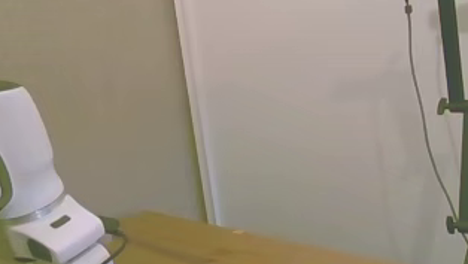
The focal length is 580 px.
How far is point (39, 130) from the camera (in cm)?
59.3
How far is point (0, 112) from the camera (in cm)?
55.9
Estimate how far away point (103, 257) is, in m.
0.606
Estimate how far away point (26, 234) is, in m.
0.589
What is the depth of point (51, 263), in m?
0.596
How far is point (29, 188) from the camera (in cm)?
59.1
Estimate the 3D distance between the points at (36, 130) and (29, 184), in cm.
5.5
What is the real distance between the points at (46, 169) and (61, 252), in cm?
8.9
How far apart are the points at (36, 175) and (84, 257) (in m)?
0.096
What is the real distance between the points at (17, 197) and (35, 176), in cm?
2.7
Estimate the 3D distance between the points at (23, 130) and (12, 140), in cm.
1.4
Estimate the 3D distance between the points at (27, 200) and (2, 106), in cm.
9.9
